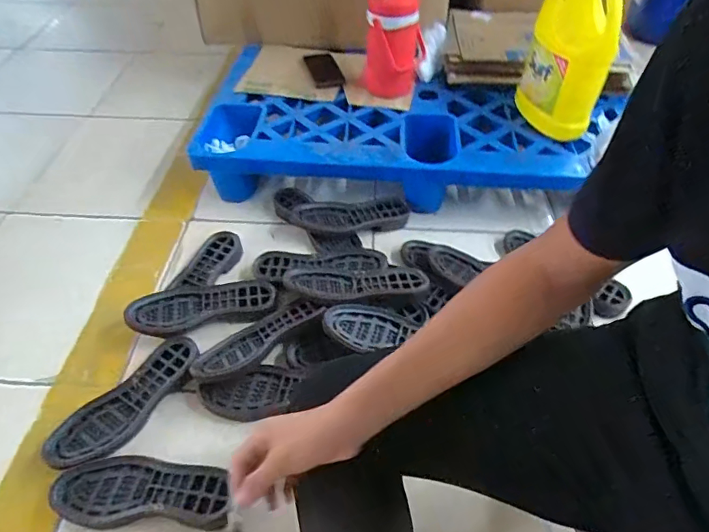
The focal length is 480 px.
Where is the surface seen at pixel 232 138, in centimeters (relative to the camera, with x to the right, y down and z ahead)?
(-26.7, -28.0, 106.0)

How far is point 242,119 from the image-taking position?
1093 mm

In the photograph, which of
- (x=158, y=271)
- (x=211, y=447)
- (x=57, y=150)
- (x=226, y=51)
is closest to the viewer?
(x=211, y=447)

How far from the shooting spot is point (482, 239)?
39.44 inches

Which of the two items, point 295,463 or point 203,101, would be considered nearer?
point 295,463

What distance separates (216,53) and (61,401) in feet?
3.94

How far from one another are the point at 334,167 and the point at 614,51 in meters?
0.56

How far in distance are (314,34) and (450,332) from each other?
132.6cm

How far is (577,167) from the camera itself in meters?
0.94

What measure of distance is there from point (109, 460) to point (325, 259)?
1.558 feet

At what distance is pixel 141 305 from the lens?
826mm

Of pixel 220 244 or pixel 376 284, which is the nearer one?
pixel 376 284

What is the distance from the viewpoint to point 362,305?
820mm

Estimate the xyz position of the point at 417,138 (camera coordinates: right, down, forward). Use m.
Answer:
(0.138, -0.279, 1.054)

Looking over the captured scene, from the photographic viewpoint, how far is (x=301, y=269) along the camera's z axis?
89.3cm

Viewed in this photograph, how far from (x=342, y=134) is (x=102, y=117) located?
74.8 centimetres

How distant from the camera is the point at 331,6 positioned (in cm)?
134.0

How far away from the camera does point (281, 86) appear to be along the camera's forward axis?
1.14 m

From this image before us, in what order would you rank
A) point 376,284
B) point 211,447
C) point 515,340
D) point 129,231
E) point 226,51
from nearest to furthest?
point 515,340 → point 211,447 → point 376,284 → point 129,231 → point 226,51

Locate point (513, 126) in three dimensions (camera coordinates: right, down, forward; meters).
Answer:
(0.344, -0.301, 1.042)

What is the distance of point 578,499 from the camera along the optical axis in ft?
1.51

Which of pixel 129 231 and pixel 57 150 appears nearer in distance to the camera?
pixel 129 231

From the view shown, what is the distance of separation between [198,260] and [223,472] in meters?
0.42
